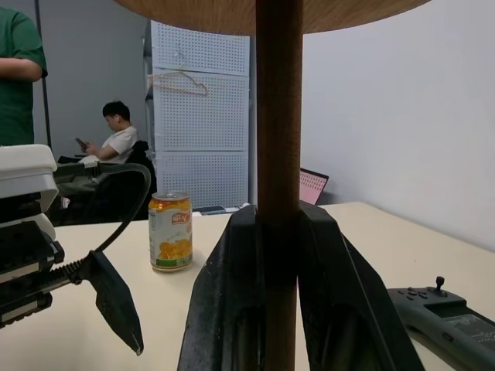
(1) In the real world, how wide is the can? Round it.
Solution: 6 centimeters
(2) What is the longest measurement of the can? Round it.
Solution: 12 centimeters
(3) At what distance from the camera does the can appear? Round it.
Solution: 43 centimeters
